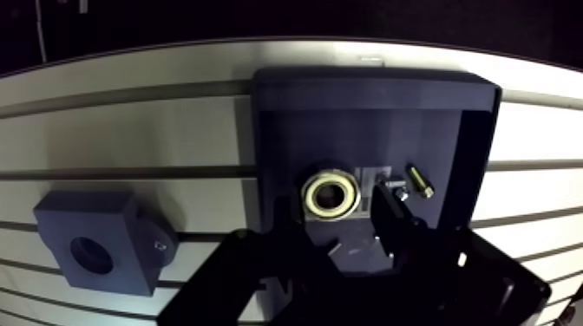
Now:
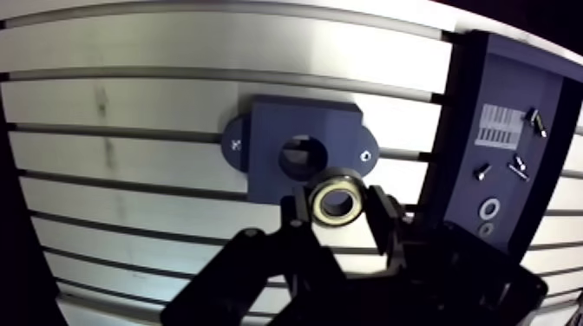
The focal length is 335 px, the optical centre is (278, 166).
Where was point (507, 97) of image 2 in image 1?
[349, 152]
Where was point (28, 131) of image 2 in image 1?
out of view
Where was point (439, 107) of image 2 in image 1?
[238, 180]
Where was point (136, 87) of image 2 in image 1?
out of view
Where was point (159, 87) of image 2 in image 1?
out of view
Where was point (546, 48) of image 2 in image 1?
[425, 58]
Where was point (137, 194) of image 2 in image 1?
[15, 269]
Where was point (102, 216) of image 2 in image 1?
[3, 283]
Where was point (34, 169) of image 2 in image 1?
out of view
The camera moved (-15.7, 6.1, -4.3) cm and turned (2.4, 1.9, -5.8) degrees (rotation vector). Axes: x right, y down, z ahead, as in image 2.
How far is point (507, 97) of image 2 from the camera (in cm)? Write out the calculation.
Match in image 1: (349, 152)
Lens distortion: too large to triangulate
Depth ≈ 22.5 cm
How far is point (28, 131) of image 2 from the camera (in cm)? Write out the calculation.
Match in image 1: out of view, so can't triangulate
Depth ≈ 25.0 cm
